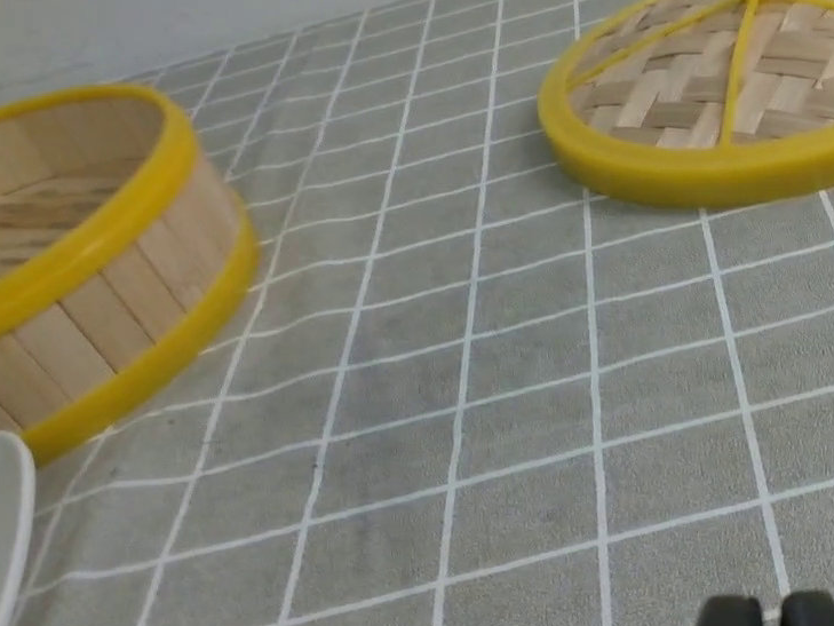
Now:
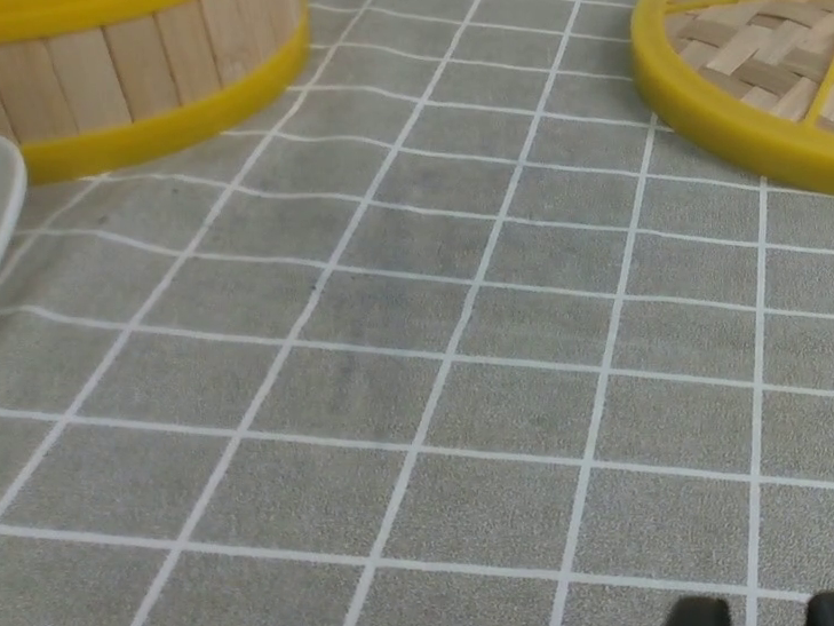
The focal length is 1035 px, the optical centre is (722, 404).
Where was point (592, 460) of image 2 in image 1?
[606, 536]
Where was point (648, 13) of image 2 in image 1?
[551, 97]
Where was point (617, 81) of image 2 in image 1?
[543, 170]
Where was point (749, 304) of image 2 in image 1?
[718, 335]
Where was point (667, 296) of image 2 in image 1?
[639, 355]
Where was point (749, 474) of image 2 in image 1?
[759, 497]
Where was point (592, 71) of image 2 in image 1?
[518, 170]
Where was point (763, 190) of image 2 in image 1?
[704, 221]
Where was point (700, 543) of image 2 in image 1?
[728, 580]
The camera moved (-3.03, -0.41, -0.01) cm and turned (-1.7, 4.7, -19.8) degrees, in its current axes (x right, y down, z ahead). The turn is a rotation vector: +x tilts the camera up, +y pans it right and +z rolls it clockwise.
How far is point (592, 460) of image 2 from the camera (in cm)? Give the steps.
In image 1: (606, 536)
Lens distortion: small
With the camera's turn undone = (606, 536) rotated by (1.7, -4.7, 19.8) degrees = (488, 445)
Disparity in x = 488 - 592 = -104 px
Pixels from centre = 488 - 722 = -234 px
Depth = (focal length × move right - pixels from centre × move ahead) / disparity = (1035 × (-3.03) - (-234) × (-0.01)) / (-104) = (-3136.05 - 2.34) / (-104) = -3138.39 / (-104) = 30.2 cm
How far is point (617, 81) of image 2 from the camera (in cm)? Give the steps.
In image 1: (543, 170)
Lens distortion: small
With the camera's turn undone = (543, 170) rotated by (1.7, -4.7, 19.8) degrees = (552, 72)
Disparity in x = 552 - 617 = -65 px
Pixels from centre = 552 - 722 = -170 px
Depth = (focal length × move right - pixels from centre × move ahead) / disparity = (1035 × (-3.03) - (-170) × (-0.01)) / (-65) = (-3136.05 - 1.7) / (-65) = -3137.75 / (-65) = 48.3 cm
